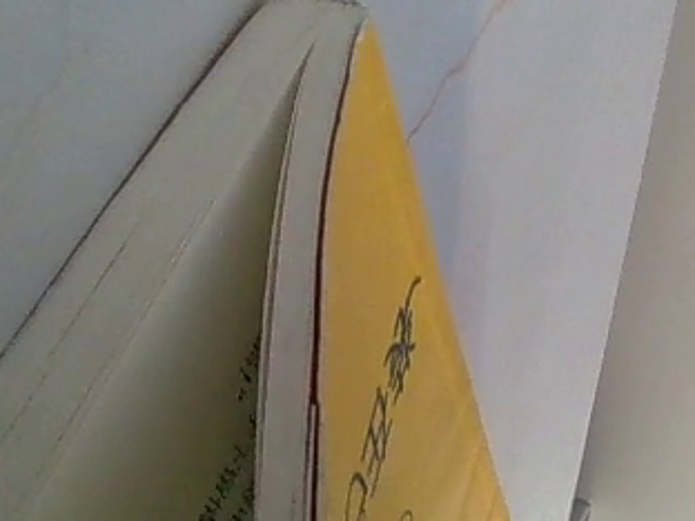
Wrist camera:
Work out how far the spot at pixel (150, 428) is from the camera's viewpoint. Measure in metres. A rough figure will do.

0.09

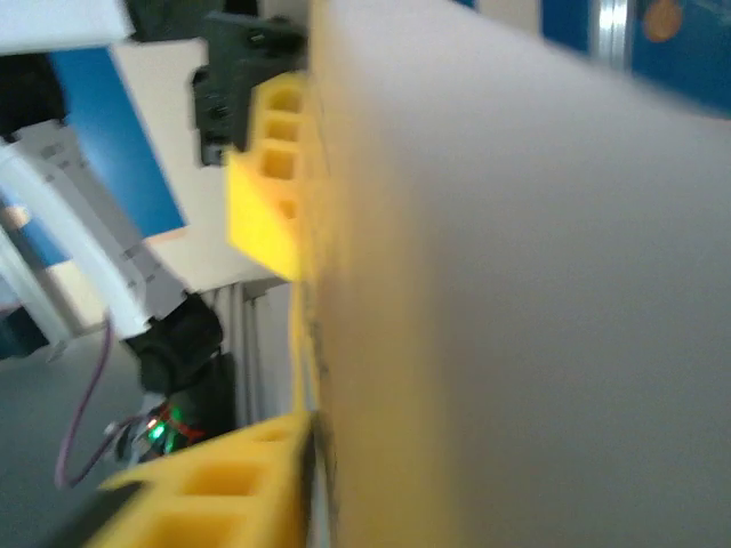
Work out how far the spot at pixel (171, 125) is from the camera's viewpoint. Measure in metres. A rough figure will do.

0.65

